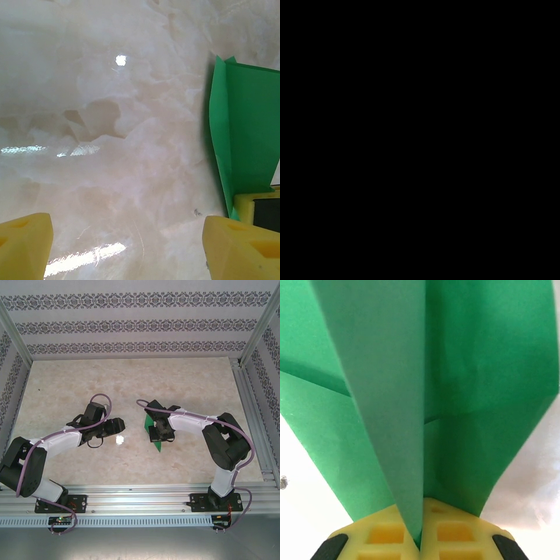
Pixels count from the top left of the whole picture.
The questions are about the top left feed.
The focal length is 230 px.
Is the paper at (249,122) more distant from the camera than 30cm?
No.

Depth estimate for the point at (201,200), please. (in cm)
Around 21.5cm.

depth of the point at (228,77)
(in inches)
The camera is 9.1in from the point at (228,77).

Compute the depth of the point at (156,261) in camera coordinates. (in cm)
It's 18.2cm away.

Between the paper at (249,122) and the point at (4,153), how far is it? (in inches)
My estimate is 8.1in.

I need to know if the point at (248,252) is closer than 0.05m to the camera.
No.

